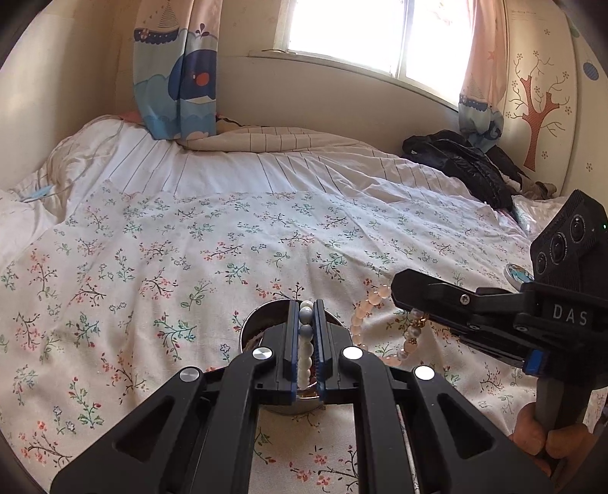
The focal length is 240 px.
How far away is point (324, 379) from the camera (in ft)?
0.233

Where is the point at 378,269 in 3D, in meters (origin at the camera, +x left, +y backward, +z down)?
(-0.099, -0.302, 0.030)

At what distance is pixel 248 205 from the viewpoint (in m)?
0.455

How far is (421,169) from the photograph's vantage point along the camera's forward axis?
76.0 centimetres

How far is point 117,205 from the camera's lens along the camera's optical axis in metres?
0.391

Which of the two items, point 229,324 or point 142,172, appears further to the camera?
point 142,172

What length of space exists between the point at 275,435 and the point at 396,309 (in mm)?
189

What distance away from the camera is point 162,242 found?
32.0cm

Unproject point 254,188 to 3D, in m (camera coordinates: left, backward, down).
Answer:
(0.119, -0.545, -0.141)

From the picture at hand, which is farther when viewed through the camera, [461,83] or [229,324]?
[461,83]

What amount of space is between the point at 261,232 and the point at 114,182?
0.407 m

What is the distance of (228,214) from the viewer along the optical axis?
40.8 centimetres

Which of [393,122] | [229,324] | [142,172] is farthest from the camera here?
[393,122]

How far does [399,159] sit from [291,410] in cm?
84.5

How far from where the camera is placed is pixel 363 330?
0.248 metres

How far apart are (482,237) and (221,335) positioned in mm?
629

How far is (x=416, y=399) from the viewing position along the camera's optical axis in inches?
2.20

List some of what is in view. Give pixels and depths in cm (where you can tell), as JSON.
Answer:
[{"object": "black jacket", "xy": [460, 163], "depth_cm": 77.5}, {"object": "tree", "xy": [537, 113]}, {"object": "pink bead bracelet", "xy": [364, 320]}, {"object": "curtain", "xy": [175, 68], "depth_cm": 54.4}, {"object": "sunlit window", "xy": [357, 33]}, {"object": "white bead bracelet", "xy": [305, 343]}]
